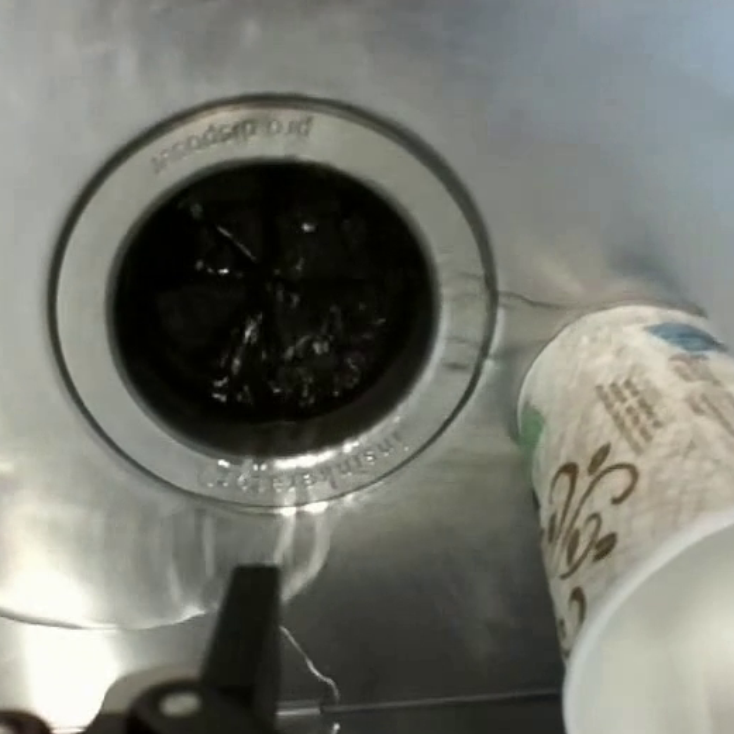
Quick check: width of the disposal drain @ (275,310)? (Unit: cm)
11.6 cm
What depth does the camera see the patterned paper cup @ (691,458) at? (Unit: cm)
20.3 cm
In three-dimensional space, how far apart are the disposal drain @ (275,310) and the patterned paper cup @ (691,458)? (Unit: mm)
132 mm
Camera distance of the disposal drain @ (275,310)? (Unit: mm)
290 mm
